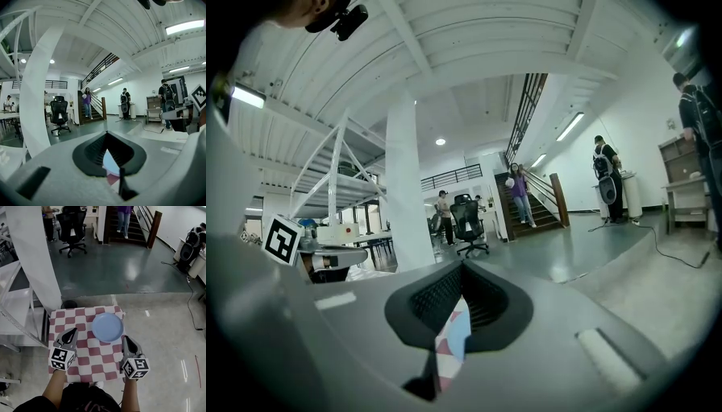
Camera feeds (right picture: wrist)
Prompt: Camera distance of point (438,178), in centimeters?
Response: Maybe 721 centimeters.

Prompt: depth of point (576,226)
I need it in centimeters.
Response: Close to 200 centimeters.

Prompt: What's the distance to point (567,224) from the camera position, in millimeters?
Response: 2269 millimeters, roughly.

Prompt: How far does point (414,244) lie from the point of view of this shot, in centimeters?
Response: Somewhere near 89 centimeters.

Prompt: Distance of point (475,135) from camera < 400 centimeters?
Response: No.

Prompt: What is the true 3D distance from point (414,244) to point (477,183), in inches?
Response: Close to 242 inches.

